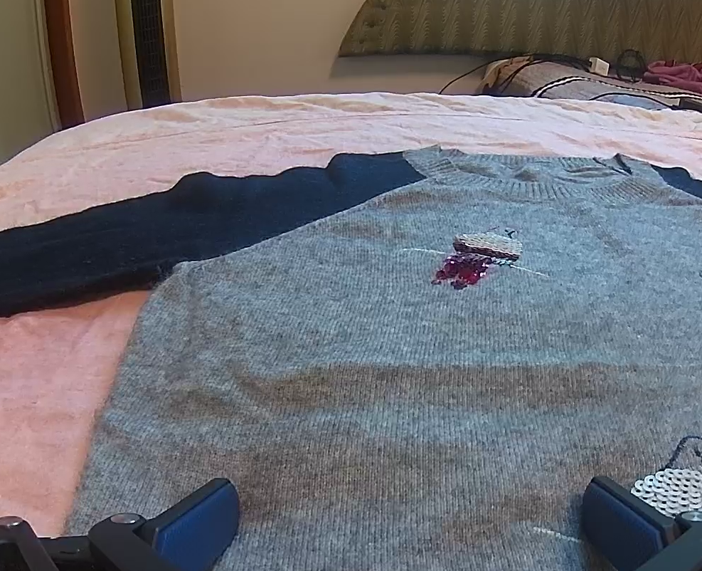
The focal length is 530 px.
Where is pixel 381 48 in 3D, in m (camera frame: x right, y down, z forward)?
(0.064, -0.609, 1.274)

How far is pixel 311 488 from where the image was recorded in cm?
14.2

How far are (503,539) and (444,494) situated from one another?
2.2 cm

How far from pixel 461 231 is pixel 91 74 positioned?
53.76 inches

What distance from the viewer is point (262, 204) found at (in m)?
0.320

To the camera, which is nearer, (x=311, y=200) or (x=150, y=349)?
(x=150, y=349)

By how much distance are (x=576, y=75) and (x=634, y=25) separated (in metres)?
0.475

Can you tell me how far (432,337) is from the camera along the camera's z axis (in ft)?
0.658

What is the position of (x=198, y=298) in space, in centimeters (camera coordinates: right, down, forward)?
(-6.7, 0.5, 22.8)

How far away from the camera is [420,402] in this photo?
17.0 centimetres

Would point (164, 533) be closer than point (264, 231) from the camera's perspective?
Yes

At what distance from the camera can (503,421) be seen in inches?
6.27

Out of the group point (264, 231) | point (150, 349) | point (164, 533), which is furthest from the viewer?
point (264, 231)

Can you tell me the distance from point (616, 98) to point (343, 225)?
77.8 centimetres

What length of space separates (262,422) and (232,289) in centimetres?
8.5

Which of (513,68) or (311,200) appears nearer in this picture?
(311,200)

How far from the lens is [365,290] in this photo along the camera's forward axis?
0.235m

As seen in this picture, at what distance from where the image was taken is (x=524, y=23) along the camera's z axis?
1.241 metres

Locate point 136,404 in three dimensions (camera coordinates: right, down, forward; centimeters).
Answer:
(-7.6, 3.9, 17.3)

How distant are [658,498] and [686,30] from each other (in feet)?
5.423

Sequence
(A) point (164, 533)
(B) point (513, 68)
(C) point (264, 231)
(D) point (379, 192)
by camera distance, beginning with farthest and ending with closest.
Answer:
(B) point (513, 68) → (D) point (379, 192) → (C) point (264, 231) → (A) point (164, 533)

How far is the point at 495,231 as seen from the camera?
0.937 ft

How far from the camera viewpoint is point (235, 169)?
15.90 inches
